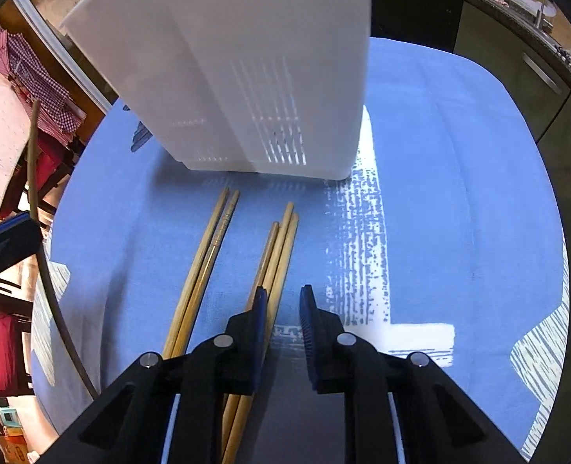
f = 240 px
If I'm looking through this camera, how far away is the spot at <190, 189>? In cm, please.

roughly 17.9 cm

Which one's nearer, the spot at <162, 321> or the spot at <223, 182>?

the spot at <162, 321>

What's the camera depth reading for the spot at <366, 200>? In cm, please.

roughly 15.1 cm

